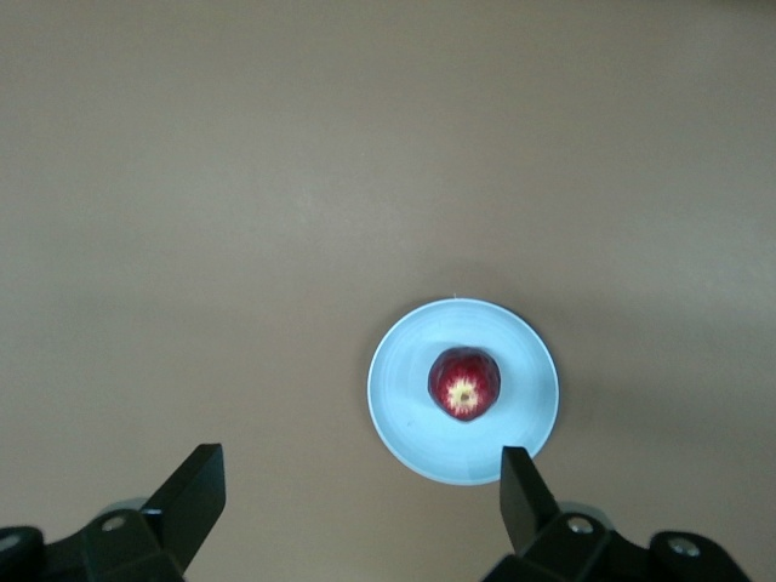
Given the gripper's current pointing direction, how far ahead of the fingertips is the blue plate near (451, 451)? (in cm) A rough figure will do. 34 centimeters
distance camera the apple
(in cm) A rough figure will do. 43 centimeters
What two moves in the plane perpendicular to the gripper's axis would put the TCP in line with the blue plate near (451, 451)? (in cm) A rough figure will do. right: 7 centimeters and down: 14 centimeters
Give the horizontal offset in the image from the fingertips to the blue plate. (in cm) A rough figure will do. right: 7 centimeters
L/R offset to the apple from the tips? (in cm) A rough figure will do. right: 8 centimeters
